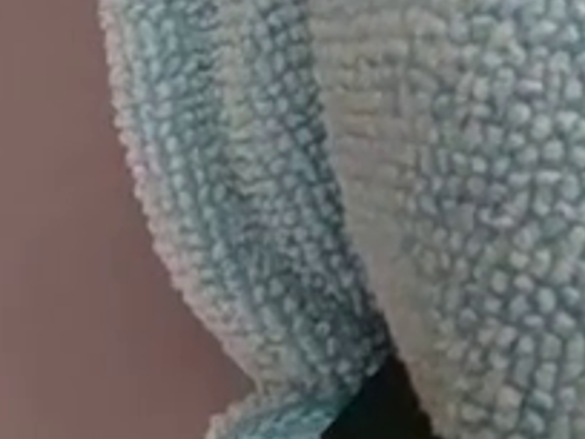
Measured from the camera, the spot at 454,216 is eight centimetres away.
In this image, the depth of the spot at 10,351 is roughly thirteen centimetres.
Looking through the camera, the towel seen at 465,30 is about eight centimetres away.
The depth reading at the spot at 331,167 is ten centimetres.
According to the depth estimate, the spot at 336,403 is ten centimetres from the camera.
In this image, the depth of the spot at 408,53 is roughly eight centimetres.
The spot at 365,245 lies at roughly nine centimetres from the camera.
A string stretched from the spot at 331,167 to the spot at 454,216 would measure two centimetres.
